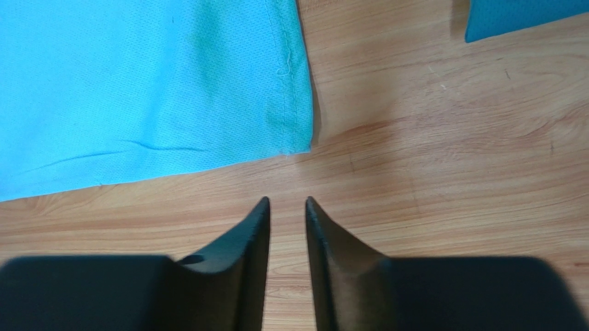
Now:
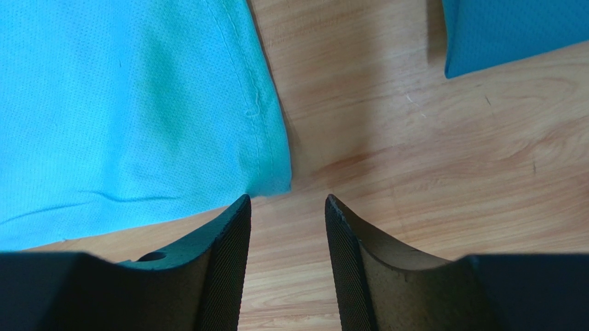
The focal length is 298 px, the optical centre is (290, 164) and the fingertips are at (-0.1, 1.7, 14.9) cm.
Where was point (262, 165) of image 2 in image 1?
[286, 123]
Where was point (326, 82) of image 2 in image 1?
[353, 48]
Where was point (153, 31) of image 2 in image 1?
out of view
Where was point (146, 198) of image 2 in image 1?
[177, 148]
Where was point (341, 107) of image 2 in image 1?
[365, 73]
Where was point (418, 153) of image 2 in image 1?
[435, 124]
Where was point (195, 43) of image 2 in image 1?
[240, 4]
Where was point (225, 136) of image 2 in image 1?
[256, 94]
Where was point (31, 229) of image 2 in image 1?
[73, 172]
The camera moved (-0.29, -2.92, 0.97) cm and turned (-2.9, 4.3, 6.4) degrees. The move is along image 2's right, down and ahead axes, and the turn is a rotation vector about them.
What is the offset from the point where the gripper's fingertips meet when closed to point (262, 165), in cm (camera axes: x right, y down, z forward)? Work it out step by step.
Match in image 1: (286, 123)
Lens distortion: small
Without the rotation = (286, 123) rotated by (2.9, -4.3, -6.4) degrees = (258, 109)
Parallax in y = 109 - 165 = -56 px
Pixels from centre = 109 - 164 = -55 px
Depth = (focal length × move down - pixels from centre × move ahead) / parallax = (298 × (-2.92) - (-55) × 0.97) / (-56) = (-870.16 - (-53.35)) / (-56) = -816.81 / (-56) = 14.6 cm
Right of the camera = (x - centre x) × depth / focal length = (262 - 290) × 14.6 / 298 = -1.4 cm
Down from the camera = (y - centre y) × depth / focal length = (165 - 164) × 14.6 / 298 = 0.0 cm
From the fingertips = (right, down, depth) - fingertips = (-1.4, 0.0, 14.6) - (-0.1, 1.7, 14.9) = (-1.3, -1.7, -0.3) cm
Between the fingers? maybe
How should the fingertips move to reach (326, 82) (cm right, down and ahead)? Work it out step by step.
Match in image 1: (353, 48)
Lens distortion: small
Without the rotation = (353, 48) rotated by (2.9, -4.3, -6.4) degrees = (317, 27)
Parallax in y = 27 - 82 = -55 px
Pixels from centre = 27 - 164 = -137 px
Depth = (focal length × move down - pixels from centre × move ahead) / parallax = (298 × (-2.92) - (-137) × 0.97) / (-55) = (-870.16 - (-132.89)) / (-55) = -737.27 / (-55) = 13.4 cm
Right of the camera = (x - centre x) × depth / focal length = (326 - 290) × 13.4 / 298 = 1.6 cm
Down from the camera = (y - centre y) × depth / focal length = (82 - 164) × 13.4 / 298 = -3.7 cm
From the fingertips = (right, down, depth) - fingertips = (1.6, -3.7, 13.4) - (-0.1, 1.7, 14.9) = (1.7, -5.4, -1.5) cm
Between the fingers? no
